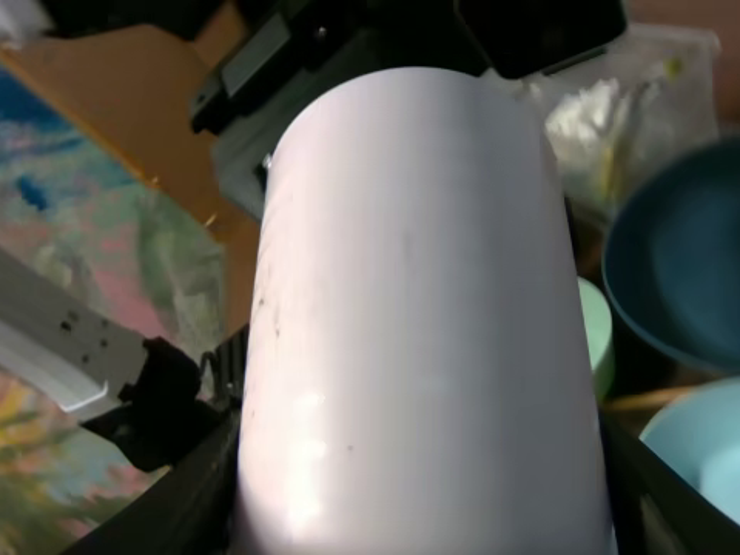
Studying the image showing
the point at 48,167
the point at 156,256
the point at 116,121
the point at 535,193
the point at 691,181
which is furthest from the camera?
the point at 156,256

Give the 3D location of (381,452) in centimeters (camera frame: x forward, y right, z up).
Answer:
(6.4, 0.2, -2.2)

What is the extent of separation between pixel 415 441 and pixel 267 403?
0.023 metres

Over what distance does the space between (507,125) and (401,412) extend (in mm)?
59

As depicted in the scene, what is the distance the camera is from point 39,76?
2.830ft

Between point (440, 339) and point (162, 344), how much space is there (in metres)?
0.448

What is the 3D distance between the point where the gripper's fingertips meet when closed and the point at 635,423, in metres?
0.275

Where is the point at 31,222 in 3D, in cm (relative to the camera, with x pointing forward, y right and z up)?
(105.3, -67.4, 11.0)

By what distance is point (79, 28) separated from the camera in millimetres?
207

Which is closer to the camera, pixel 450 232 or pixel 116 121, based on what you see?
pixel 450 232

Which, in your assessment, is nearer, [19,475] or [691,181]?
[691,181]

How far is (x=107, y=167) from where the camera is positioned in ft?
3.419

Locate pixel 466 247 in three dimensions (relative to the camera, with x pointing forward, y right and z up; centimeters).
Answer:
(7.6, 1.5, 0.5)

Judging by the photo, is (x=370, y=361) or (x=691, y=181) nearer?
(x=370, y=361)

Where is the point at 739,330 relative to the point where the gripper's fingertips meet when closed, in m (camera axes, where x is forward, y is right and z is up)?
(0.204, 0.228, 0.000)

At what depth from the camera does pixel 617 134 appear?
393 mm

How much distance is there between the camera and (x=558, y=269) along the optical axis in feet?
0.278

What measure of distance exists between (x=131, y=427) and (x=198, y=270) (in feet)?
2.525

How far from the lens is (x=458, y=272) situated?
0.074 m

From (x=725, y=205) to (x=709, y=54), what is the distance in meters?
0.111

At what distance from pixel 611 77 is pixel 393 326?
49.4cm

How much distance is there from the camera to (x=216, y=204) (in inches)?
40.59

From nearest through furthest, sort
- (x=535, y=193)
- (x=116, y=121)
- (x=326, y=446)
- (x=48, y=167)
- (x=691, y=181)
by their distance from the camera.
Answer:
(x=326, y=446)
(x=535, y=193)
(x=691, y=181)
(x=116, y=121)
(x=48, y=167)

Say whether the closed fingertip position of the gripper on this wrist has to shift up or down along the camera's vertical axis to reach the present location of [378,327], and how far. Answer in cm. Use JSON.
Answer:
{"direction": "up", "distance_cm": 2.7}

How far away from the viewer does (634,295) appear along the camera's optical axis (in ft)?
1.086

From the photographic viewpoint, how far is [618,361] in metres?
0.340

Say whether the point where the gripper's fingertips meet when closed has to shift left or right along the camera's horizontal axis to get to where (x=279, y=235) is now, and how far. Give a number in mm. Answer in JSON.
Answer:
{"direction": "left", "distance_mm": 23}
